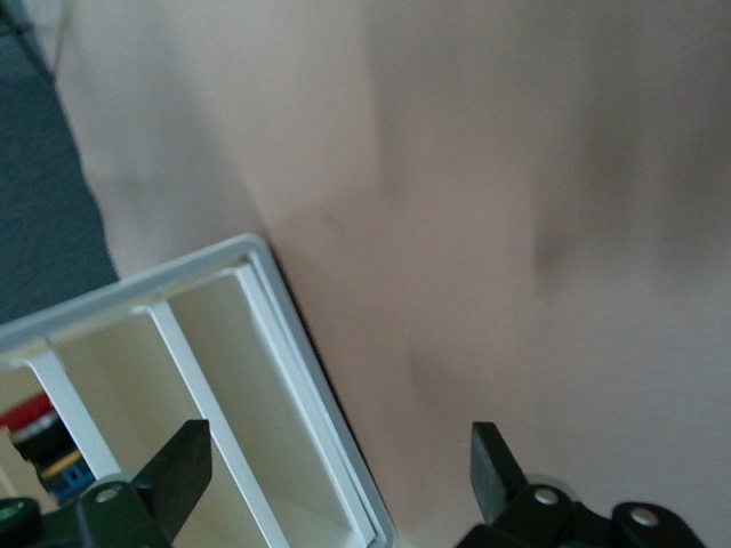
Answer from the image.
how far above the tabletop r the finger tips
about 9.9cm
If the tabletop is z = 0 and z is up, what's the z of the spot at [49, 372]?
about 15.8cm
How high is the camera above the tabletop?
about 17.4cm
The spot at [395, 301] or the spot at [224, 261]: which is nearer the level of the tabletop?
the spot at [395, 301]
